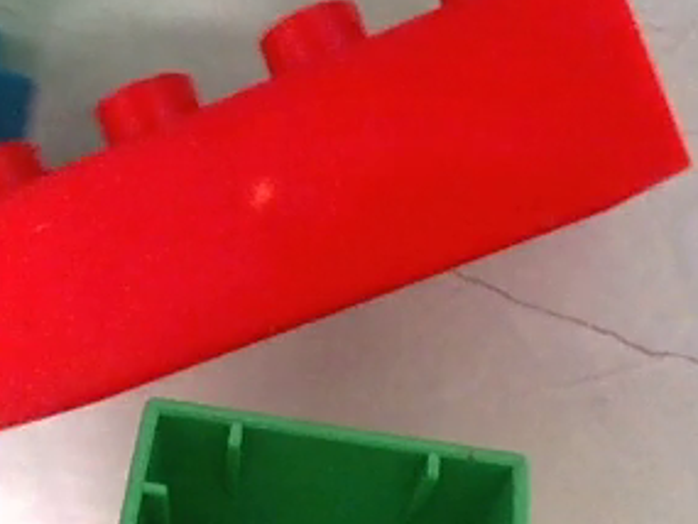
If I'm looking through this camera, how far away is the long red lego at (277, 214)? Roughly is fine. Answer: 8 cm
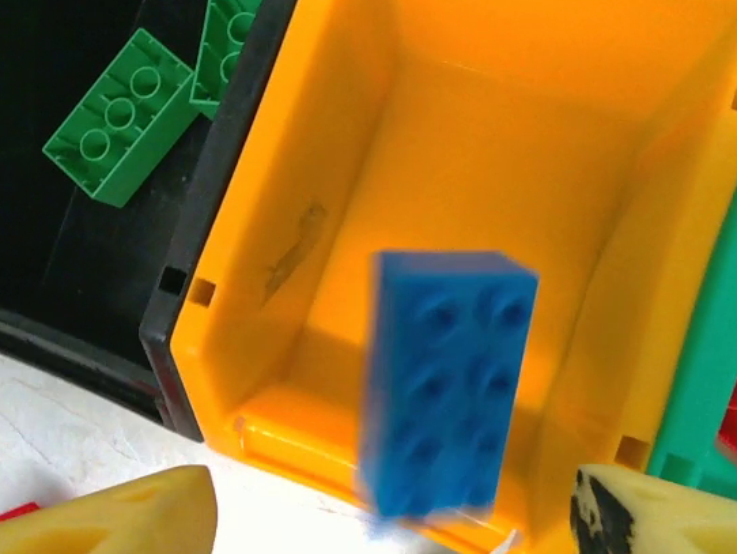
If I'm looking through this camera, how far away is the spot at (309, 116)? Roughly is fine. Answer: 15 cm
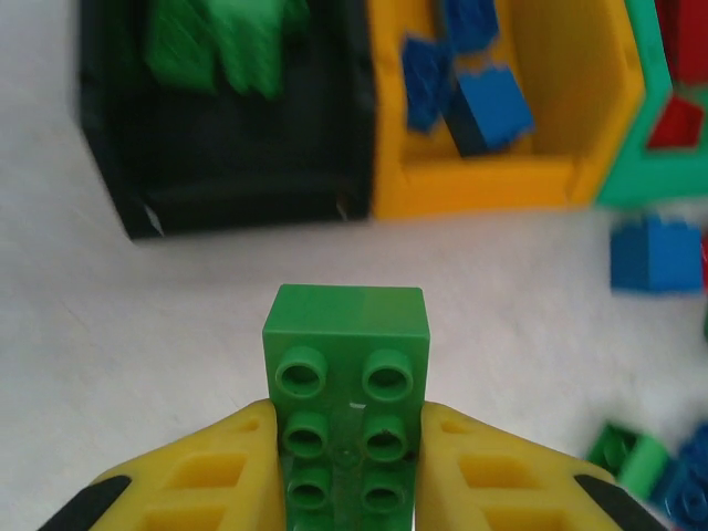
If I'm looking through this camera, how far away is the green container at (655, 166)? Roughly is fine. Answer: 23 cm
